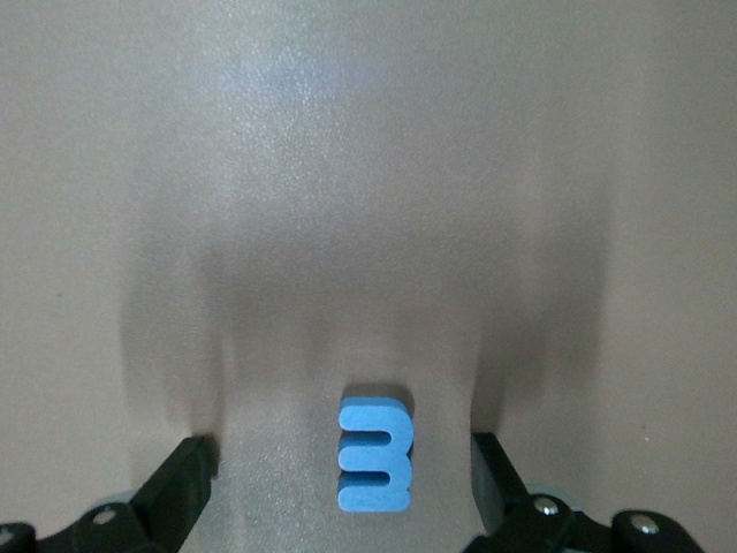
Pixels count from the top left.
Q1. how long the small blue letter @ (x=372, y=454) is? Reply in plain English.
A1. Measured along its longest side, the small blue letter @ (x=372, y=454) is about 39mm.

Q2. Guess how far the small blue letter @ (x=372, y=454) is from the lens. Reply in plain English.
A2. The depth of the small blue letter @ (x=372, y=454) is 145mm.

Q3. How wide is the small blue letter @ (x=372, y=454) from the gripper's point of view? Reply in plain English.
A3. The small blue letter @ (x=372, y=454) measures 22mm across.

